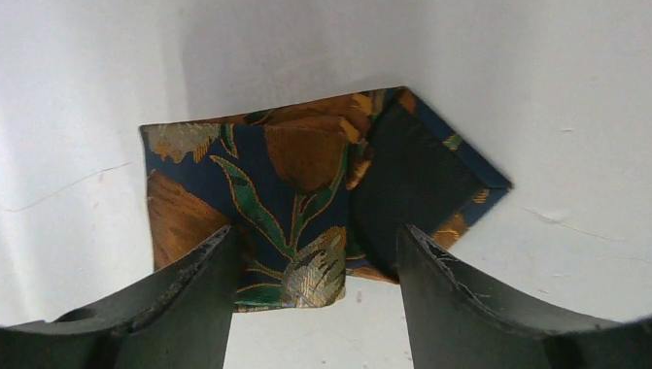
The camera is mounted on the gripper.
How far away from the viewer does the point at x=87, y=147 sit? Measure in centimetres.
25.9 cm
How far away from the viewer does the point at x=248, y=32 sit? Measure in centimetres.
19.5 cm
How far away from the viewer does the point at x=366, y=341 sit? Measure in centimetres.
19.5 cm
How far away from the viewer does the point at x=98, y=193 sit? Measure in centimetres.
26.1 cm
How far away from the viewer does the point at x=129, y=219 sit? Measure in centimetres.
25.2 cm
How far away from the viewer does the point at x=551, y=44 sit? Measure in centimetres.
14.4 cm
